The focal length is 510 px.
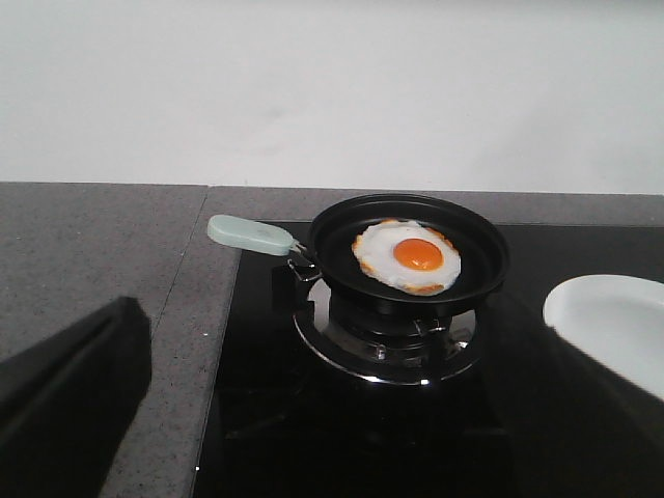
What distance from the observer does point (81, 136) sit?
65.2cm

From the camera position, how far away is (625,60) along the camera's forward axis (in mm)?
631

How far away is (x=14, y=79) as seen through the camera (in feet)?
2.005

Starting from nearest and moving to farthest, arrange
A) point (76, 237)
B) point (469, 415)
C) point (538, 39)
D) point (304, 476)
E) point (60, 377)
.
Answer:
1. point (60, 377)
2. point (304, 476)
3. point (469, 415)
4. point (76, 237)
5. point (538, 39)

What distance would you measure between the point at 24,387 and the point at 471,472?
331mm

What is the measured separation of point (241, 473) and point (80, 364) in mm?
290

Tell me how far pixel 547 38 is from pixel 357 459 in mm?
523

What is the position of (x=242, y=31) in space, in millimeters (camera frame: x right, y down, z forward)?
(-105, -225, 593)

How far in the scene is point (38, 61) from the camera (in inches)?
23.68

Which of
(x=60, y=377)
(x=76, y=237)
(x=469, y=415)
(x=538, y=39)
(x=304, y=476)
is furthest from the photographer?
(x=538, y=39)

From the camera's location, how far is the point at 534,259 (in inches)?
22.32

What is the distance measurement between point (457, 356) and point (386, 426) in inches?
3.55

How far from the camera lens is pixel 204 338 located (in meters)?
0.440

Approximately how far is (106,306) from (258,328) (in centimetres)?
37.0

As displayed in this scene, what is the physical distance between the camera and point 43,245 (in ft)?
1.808

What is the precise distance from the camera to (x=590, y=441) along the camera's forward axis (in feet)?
0.247

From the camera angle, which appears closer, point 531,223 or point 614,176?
point 531,223

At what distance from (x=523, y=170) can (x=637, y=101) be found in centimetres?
16.0

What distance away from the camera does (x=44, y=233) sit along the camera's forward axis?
571 mm

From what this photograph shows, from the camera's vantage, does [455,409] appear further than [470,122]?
No

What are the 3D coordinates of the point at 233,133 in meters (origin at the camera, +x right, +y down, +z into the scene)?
(-0.128, -0.120, 0.658)

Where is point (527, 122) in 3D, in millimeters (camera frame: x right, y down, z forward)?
(254, -134, 667)

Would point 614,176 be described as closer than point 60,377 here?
No
